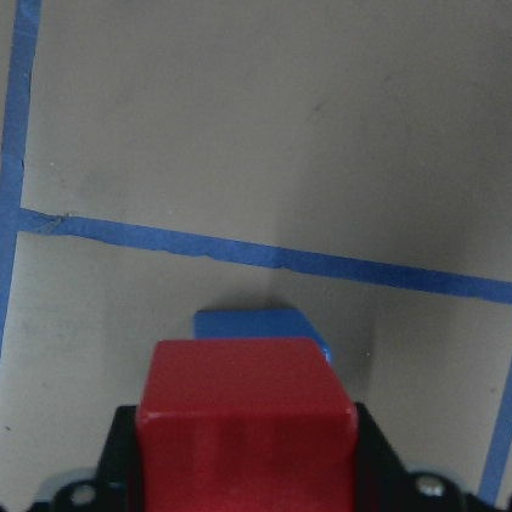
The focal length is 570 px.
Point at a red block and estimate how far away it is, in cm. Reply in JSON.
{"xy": [247, 425], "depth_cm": 12.6}
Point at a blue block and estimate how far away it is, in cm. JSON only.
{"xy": [285, 321], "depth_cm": 23.7}
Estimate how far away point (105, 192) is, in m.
0.241
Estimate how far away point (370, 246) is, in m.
0.248
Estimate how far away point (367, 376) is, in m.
0.256
